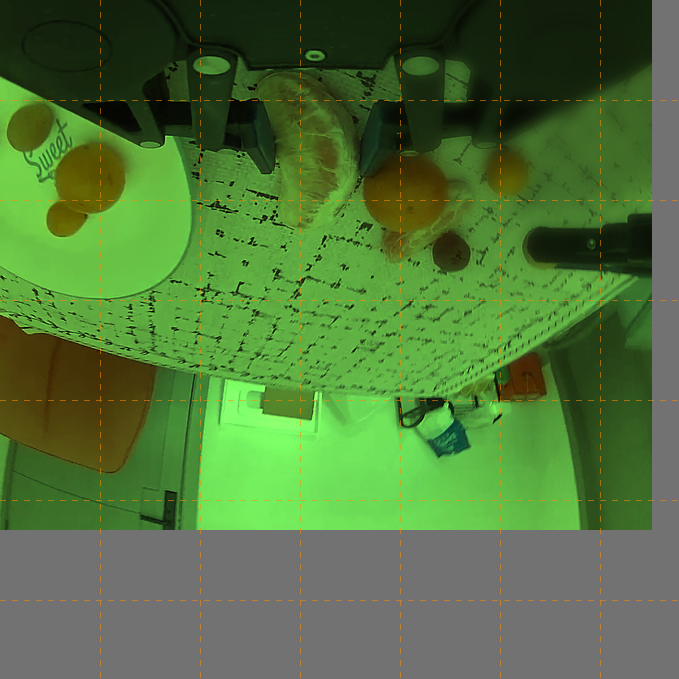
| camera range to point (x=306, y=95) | 4.3 in. |
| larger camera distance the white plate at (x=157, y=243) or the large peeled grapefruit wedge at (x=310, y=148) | The white plate. |
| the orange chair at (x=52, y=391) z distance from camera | 20.3 in. |
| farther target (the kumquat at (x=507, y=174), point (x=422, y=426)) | Point (x=422, y=426). |
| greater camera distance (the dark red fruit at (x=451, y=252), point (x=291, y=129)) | The dark red fruit at (x=451, y=252). |
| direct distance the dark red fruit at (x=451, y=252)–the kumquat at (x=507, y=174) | 2.6 in. |
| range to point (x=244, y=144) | 3.8 in. |
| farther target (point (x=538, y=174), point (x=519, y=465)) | Point (x=519, y=465). |
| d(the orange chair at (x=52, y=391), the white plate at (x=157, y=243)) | 24.1 in. |
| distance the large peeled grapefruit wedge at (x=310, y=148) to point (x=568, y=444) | 115.0 in. |
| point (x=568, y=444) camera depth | 76.5 in. |
